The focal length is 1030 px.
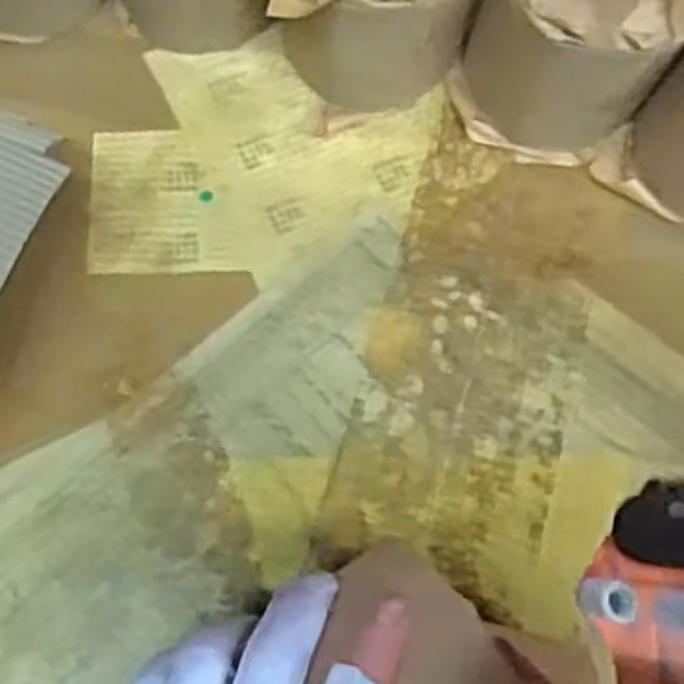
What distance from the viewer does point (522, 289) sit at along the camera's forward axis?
521mm

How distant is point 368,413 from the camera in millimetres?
499

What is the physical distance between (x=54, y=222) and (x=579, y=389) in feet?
0.890

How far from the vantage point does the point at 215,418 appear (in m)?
0.492

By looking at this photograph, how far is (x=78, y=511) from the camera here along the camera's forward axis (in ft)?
1.548

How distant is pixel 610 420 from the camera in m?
0.509

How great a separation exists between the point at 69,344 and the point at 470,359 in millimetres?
194

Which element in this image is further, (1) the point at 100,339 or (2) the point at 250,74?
(2) the point at 250,74

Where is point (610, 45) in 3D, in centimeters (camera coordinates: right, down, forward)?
(12.0, -13.3, 46.3)

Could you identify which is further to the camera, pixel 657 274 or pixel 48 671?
pixel 657 274

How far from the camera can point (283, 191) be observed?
0.528 m

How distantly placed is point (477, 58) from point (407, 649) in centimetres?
30.9

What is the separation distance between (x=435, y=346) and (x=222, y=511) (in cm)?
12.8

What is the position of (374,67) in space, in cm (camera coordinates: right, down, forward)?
(1.6, -13.6, 50.5)

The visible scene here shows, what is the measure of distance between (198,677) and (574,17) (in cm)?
32.3

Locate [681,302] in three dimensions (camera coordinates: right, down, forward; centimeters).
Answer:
(16.6, -2.1, 53.1)

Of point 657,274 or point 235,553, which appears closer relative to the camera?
point 235,553

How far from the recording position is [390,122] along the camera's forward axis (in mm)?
547

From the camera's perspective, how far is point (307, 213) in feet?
1.723

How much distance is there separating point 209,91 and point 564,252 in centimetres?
20.3

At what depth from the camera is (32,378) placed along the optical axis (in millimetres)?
482
